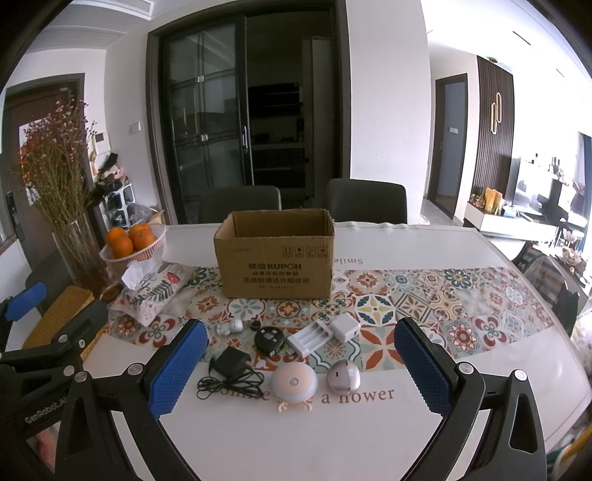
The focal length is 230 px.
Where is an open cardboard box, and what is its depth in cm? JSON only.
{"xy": [275, 255], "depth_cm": 42.8}
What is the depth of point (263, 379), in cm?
32.4
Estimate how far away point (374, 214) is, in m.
0.955
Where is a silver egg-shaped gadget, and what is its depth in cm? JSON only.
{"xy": [344, 375], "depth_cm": 30.1}
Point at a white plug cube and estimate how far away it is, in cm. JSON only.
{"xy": [345, 327], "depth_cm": 38.5}
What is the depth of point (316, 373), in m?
0.338
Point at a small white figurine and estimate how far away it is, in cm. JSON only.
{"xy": [231, 327], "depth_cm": 39.8}
